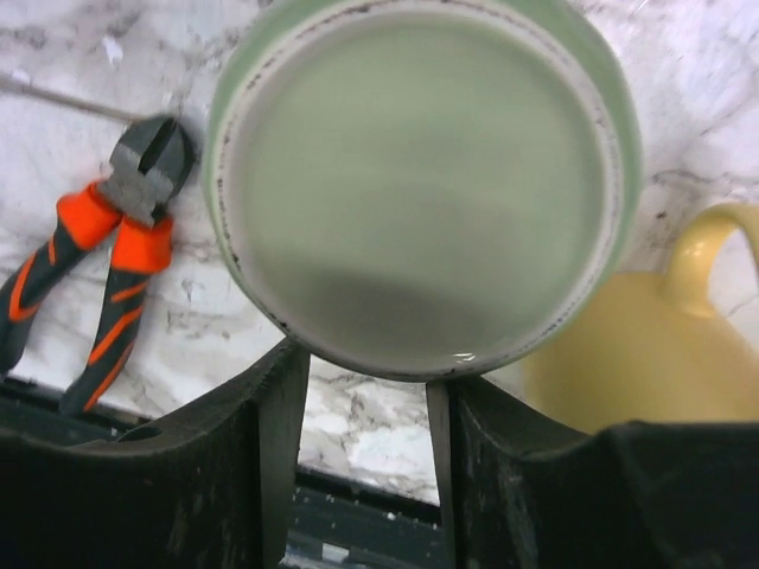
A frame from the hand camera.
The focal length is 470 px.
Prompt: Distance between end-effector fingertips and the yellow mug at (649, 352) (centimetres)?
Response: The fingertips are 8.7 centimetres from the yellow mug at (649, 352).

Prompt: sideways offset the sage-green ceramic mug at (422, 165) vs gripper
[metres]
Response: It's 0.014 metres to the right.

